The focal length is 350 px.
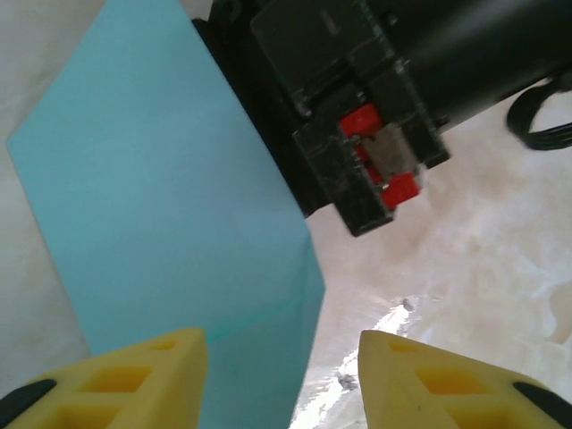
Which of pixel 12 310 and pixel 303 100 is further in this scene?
pixel 12 310

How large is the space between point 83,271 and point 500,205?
202 mm

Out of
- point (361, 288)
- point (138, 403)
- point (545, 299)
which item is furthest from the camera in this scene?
point (545, 299)

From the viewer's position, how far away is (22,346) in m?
0.125

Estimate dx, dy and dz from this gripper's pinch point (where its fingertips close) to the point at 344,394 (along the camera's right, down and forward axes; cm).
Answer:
(2.7, 4.3, 5.8)

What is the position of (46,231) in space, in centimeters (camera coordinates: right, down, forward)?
(-8.8, 0.5, 13.1)

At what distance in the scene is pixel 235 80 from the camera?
3.70 inches

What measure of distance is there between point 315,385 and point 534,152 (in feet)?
0.579

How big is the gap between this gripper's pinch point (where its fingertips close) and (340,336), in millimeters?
69

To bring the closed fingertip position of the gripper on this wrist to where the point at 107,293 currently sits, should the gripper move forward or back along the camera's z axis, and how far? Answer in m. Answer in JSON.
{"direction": "forward", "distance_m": 0.039}

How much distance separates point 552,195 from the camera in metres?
0.197

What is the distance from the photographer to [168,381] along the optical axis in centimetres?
6.6

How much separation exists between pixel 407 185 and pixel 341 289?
102 mm

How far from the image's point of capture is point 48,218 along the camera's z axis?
13.2 centimetres

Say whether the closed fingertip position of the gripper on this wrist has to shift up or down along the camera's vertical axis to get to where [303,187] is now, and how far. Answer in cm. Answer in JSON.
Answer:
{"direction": "up", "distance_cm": 4.2}

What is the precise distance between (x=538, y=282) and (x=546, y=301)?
0.035ft

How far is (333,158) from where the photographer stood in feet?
0.208

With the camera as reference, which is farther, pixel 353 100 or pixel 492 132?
pixel 492 132

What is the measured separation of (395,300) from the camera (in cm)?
16.4

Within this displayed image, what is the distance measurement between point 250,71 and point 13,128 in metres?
0.103

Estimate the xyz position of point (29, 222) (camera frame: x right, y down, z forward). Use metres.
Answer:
(-0.094, 0.002, 0.130)

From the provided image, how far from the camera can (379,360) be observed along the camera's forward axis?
0.250ft

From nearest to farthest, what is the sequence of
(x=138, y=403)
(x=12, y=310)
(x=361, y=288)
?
(x=138, y=403)
(x=12, y=310)
(x=361, y=288)

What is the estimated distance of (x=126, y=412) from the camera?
0.180ft

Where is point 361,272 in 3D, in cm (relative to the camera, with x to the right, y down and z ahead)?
(3.7, 2.5, 16.1)

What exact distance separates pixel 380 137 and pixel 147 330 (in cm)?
11.4

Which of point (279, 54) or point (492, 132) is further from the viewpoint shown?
point (492, 132)
